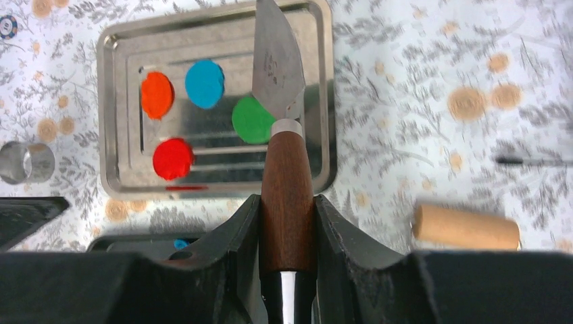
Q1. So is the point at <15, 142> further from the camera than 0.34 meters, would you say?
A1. Yep.

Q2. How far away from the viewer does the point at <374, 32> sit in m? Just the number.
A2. 0.358

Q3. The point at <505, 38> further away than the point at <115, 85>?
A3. Nope.

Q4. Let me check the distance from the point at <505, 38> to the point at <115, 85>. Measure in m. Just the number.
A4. 0.521

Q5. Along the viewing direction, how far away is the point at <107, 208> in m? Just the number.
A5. 0.444

